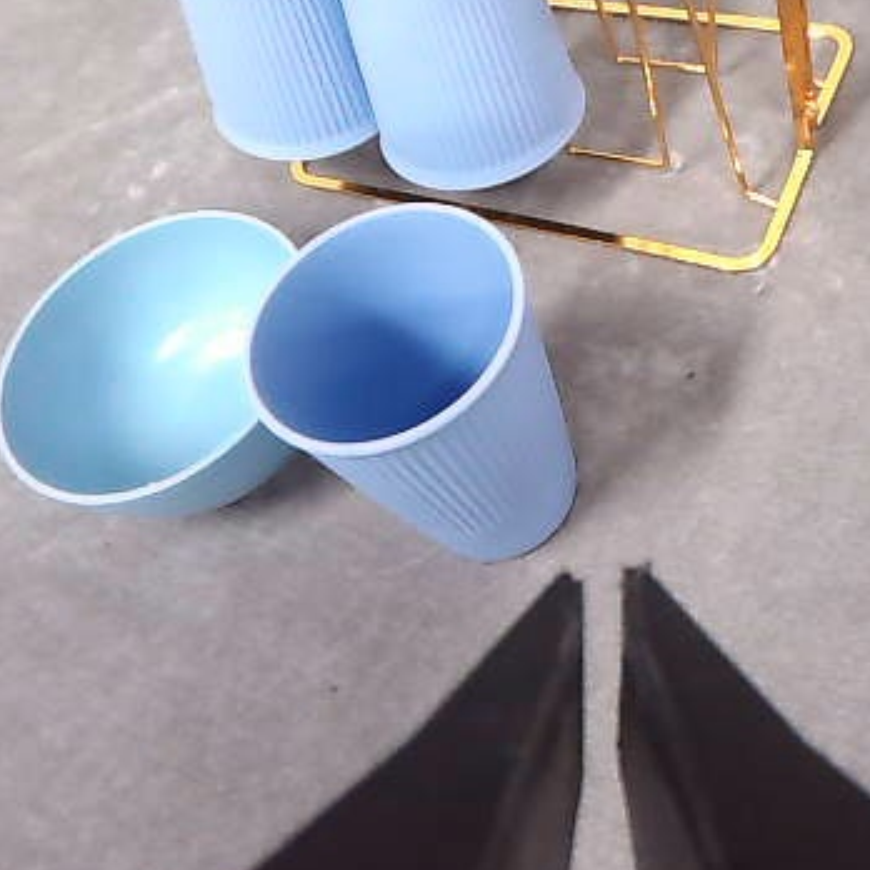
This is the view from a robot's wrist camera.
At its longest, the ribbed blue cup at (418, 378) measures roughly 10.9 cm.
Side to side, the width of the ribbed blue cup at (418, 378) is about 7.6 cm.
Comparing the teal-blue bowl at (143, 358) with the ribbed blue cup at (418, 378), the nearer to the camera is the ribbed blue cup.
